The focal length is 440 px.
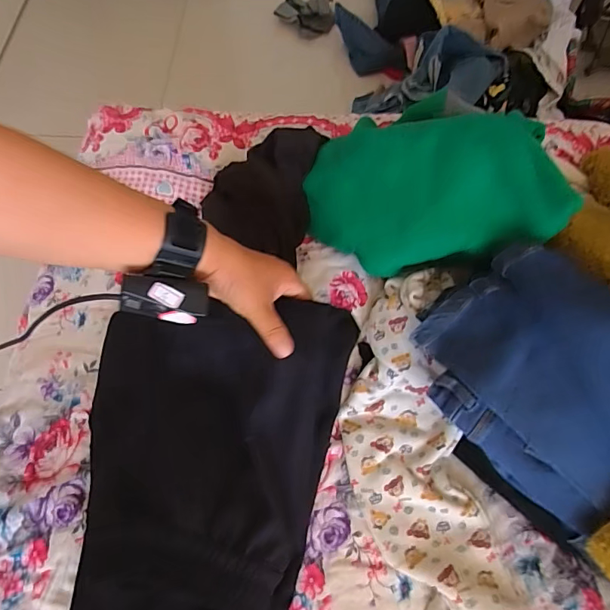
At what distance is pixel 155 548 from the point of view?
40.7cm

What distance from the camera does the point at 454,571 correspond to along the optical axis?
0.44 m

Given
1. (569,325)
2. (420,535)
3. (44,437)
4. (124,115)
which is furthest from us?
(124,115)

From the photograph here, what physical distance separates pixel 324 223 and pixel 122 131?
36.7cm

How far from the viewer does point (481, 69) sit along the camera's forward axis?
115.7 centimetres

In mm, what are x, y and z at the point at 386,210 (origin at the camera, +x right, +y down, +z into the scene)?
(103, -119, 553)

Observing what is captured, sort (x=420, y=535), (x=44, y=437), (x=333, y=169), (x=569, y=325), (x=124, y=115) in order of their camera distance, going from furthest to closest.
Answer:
1. (x=124, y=115)
2. (x=333, y=169)
3. (x=44, y=437)
4. (x=420, y=535)
5. (x=569, y=325)

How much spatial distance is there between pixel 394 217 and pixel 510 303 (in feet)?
0.58

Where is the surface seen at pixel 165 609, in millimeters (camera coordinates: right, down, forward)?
(-128, 279, 402)

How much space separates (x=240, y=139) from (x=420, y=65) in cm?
79.7

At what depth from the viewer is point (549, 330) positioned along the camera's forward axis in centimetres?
41.8

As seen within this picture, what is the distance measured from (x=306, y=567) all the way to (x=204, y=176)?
524mm

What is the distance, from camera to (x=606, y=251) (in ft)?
1.54

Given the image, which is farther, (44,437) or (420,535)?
(44,437)

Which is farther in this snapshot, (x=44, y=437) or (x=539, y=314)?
(x=44, y=437)

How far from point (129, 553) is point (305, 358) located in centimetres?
24.2

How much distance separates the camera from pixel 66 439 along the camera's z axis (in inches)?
19.85

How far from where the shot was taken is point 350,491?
1.592 ft

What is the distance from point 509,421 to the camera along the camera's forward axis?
1.367 ft

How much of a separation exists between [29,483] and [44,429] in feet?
0.19

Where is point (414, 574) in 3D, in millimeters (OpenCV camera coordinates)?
(111, 271, 442)

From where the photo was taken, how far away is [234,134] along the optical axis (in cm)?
68.7

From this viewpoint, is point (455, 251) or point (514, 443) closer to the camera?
point (514, 443)
